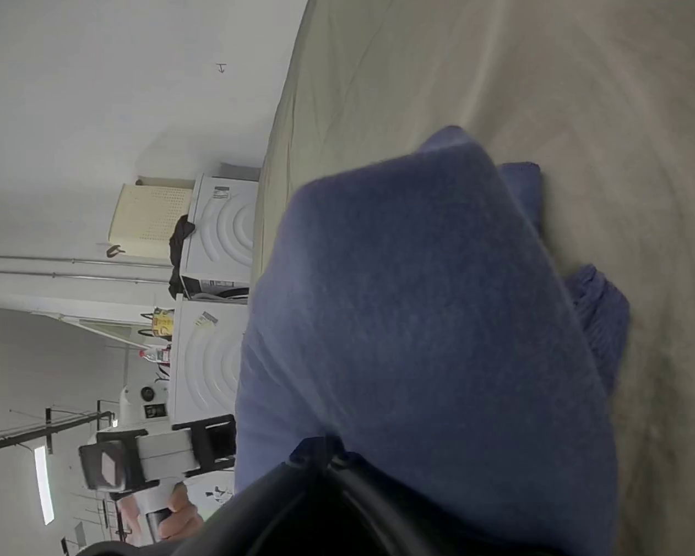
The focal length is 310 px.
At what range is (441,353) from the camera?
68 mm

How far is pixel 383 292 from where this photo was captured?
0.08 meters

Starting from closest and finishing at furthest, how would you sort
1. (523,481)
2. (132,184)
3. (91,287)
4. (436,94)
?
(523,481) < (436,94) < (132,184) < (91,287)

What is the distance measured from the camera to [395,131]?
13.9 centimetres

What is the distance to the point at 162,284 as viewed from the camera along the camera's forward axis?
6.663 ft

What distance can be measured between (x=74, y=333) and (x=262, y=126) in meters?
3.52

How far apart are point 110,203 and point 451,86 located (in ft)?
7.99

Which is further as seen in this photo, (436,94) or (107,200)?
(107,200)

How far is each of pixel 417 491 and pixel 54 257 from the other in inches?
113.32

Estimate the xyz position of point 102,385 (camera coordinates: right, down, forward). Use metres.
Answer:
(-2.873, 1.197, 2.753)

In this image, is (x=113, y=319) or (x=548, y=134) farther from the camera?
(x=113, y=319)

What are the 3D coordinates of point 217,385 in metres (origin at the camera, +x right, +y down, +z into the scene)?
(-0.538, 0.442, 1.170)

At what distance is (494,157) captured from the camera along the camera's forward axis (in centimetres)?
7.9

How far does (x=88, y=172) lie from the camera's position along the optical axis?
4.599 ft

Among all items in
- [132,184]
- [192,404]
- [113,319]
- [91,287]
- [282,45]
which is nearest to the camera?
[282,45]

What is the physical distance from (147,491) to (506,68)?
38.0 centimetres

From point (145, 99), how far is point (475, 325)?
5.122 ft

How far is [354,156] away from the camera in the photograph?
18.9 centimetres

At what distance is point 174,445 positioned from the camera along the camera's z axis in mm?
212

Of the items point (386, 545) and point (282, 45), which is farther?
point (282, 45)

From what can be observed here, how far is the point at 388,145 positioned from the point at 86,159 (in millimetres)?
2001

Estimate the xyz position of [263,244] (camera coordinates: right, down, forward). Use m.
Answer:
(-0.240, -0.099, 0.877)

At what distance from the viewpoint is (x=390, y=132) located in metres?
0.14
